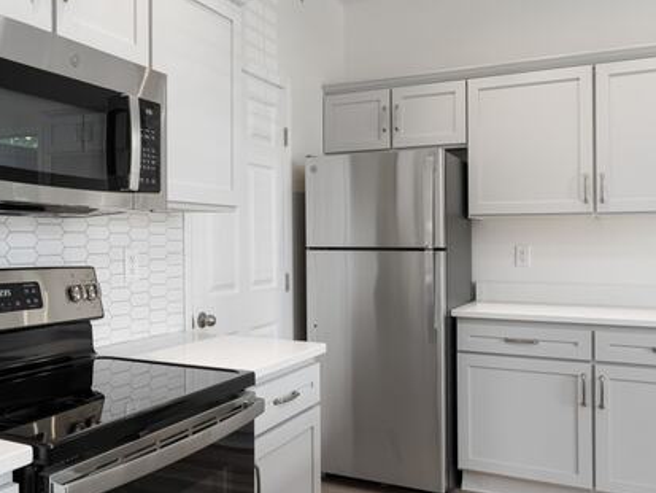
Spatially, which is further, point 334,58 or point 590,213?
point 334,58

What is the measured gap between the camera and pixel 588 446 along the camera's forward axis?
123 inches

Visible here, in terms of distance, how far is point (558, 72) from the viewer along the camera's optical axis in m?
3.31

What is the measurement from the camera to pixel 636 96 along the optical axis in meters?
3.21

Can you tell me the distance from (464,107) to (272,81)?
98cm

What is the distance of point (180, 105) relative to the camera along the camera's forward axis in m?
2.03

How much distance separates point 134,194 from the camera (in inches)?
69.7

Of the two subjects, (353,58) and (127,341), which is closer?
(127,341)

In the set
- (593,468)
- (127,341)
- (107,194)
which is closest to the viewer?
(107,194)

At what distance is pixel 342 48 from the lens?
4152 mm

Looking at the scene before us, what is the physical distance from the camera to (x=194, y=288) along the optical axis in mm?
2619

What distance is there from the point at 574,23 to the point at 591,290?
1.41 m

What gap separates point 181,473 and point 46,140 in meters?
0.82

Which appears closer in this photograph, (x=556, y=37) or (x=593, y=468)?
(x=593, y=468)

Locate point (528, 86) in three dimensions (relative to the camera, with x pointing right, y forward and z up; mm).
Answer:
(960, 3362, 773)

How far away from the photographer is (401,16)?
160 inches

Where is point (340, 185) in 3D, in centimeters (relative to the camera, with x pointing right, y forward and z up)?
(6, 337, 30)

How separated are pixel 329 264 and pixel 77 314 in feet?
5.51

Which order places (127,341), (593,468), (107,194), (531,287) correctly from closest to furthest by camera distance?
(107,194) → (127,341) → (593,468) → (531,287)

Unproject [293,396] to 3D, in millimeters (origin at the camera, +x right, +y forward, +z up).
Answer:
(-113, 2139, -476)

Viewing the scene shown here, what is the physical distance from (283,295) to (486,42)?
184 cm

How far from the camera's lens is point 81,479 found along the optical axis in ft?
3.83

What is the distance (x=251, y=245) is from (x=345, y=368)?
80cm
